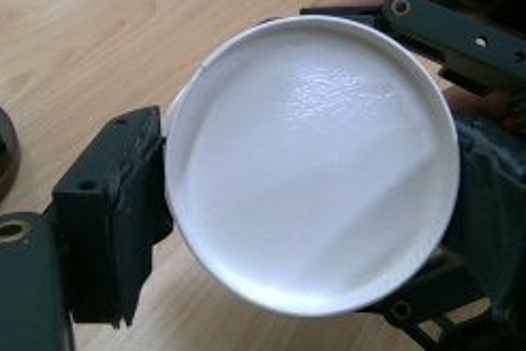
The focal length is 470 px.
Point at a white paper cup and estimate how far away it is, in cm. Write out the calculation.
Location: (311, 140)
Endpoints: (207, 59), (416, 268)
Span in the image = √((416 - 207)² + (268 - 59)²) = 296 px
Actual span ≈ 5.5 cm
Depth = focal length × actual span / span in the image = 470 × 5.5 / 296 = 8.7 cm
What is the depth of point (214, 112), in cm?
9.2
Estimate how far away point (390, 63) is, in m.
0.090
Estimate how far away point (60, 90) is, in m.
0.278
